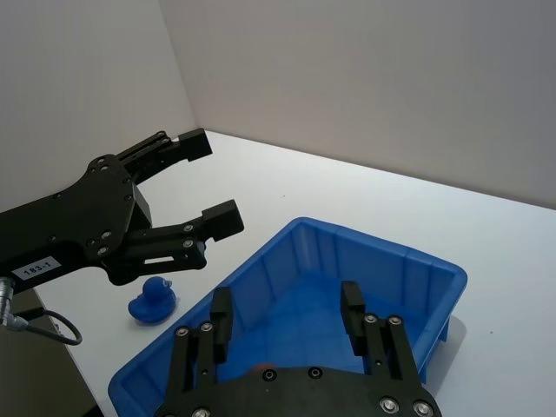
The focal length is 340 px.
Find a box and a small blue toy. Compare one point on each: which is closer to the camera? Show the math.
Box: pixel (381, 252), depth ≈ 31.8 cm
Small blue toy: pixel (153, 302), depth ≈ 37.8 cm
Comparison: 31.8 < 37.8
Closer to the camera: box
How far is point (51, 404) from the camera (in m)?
0.891
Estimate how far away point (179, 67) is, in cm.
82.0
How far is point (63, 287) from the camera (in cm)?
47.6
